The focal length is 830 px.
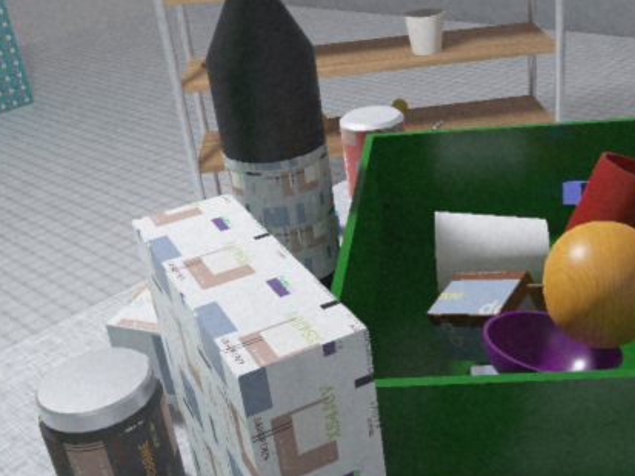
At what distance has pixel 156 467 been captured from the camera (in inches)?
21.13

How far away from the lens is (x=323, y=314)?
35.4 centimetres

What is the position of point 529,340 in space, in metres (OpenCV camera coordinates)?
(0.150, 0.073, 0.577)

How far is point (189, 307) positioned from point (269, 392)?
0.065 meters

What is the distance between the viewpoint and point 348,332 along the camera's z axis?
0.339m

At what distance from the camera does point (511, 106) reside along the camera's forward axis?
194.5 cm

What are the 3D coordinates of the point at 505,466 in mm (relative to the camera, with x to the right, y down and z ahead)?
(107, 130, 466)

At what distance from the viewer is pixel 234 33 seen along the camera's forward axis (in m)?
0.643

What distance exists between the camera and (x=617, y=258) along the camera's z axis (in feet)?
1.623

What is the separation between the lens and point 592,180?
0.668m

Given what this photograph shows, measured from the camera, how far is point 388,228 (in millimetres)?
845

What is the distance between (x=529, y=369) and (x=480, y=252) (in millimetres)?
202
